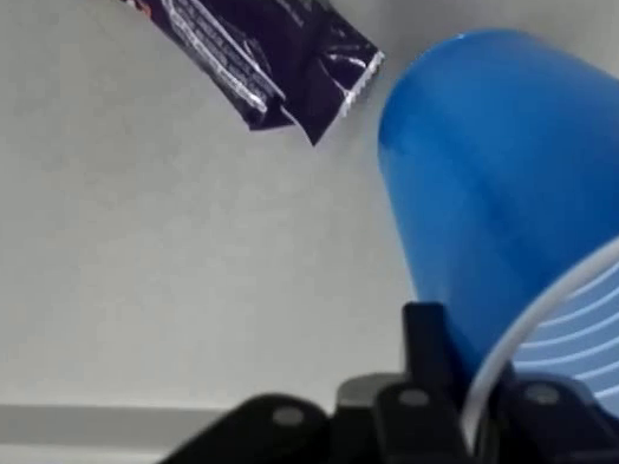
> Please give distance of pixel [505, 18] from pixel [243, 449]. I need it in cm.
20.0 cm
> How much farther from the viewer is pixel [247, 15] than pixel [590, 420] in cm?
11.7 cm
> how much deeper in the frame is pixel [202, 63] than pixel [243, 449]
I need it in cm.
13.6 cm
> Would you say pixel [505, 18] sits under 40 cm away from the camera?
yes
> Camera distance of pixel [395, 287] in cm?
31.3 cm
